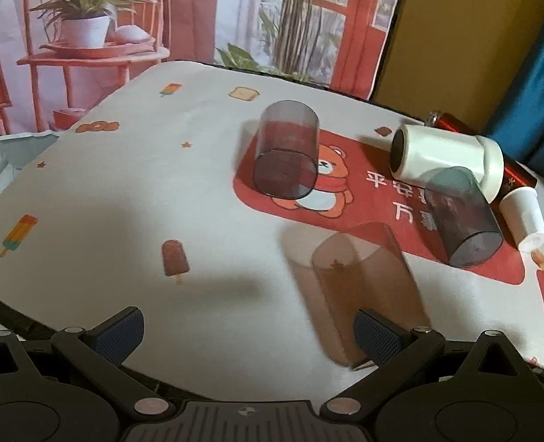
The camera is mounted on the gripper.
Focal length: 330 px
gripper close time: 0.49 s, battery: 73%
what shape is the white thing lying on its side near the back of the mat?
it's roughly a cylinder with rounded edges.

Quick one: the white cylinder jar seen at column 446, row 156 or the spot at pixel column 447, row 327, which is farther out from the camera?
The white cylinder jar seen at column 446, row 156

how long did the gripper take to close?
0.49 s

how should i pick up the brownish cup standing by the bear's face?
grip it gently around the sides and lift straight up, so you don't squash it or knock it over.

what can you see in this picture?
there are some see-through brown cups, a dark grey cup, white containers and a red mat with a bear on it, all on a white tabletop, with a potted plant behind.

